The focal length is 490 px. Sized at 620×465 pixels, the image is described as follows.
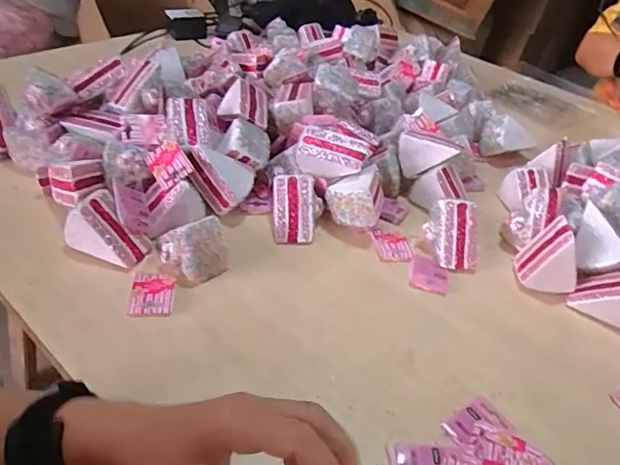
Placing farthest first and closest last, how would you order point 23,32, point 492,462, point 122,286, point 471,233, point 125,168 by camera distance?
point 23,32
point 471,233
point 125,168
point 122,286
point 492,462

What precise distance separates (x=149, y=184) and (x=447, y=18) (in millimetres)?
1778

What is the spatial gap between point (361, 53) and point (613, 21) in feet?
2.205

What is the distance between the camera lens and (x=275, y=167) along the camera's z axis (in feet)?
2.075

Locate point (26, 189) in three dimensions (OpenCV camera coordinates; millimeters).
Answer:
(-346, -53, 594)

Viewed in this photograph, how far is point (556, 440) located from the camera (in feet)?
1.532

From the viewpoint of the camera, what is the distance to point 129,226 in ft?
1.740

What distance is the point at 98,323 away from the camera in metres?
0.471

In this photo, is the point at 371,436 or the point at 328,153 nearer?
the point at 371,436

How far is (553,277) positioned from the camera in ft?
1.916

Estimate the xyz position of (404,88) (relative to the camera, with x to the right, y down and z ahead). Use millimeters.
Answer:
(171, -260, 881)

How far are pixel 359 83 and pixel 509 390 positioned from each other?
1.671 feet

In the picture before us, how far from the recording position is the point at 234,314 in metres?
0.511

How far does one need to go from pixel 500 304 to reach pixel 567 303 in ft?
0.279

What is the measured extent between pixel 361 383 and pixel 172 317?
0.200 meters

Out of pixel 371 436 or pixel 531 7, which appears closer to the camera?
pixel 371 436

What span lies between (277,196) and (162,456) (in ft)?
1.257

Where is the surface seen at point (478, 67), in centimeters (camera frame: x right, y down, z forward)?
(37.7, -37.1, 109.9)

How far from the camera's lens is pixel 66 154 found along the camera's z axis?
1.850 ft

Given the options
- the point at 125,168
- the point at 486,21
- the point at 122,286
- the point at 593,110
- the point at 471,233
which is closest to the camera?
the point at 122,286

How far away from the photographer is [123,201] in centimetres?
53.4

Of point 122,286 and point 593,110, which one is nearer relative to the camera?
point 122,286

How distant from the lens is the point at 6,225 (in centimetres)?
54.8
